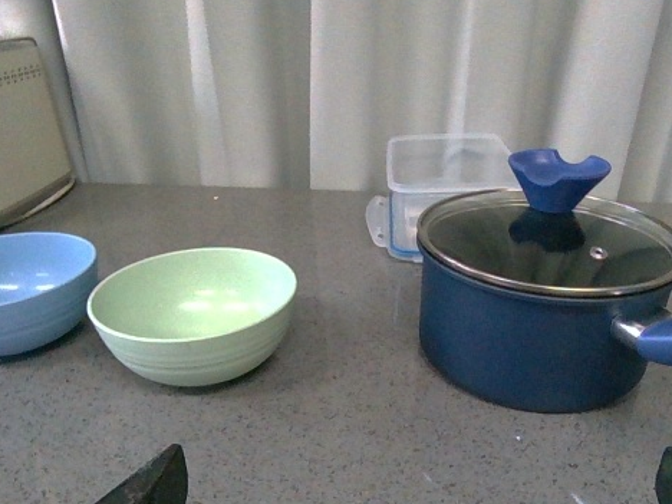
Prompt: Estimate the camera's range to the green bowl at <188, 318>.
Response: I'd estimate 43.0 cm.

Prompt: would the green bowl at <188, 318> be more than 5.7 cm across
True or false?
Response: True.

